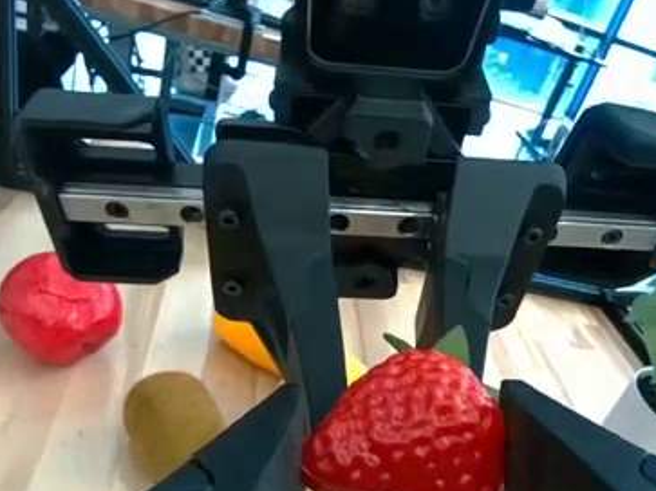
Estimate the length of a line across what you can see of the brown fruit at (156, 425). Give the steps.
Real size ≈ 5.7 cm
Edges: (129, 446), (205, 389)
Apparent size = √((205 - 129)² + (446 - 389)²) = 95 px
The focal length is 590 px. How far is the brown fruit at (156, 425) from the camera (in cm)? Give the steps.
Depth = focal length · real size / apparent size = 590 · 5.7 / 95 = 35.4 cm
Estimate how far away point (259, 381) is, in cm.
47.3
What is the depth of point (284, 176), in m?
0.14
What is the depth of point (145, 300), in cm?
51.2
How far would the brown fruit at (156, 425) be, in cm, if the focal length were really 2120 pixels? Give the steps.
Depth = focal length · real size / apparent size = 2120 · 5.7 / 95 = 127.2 cm
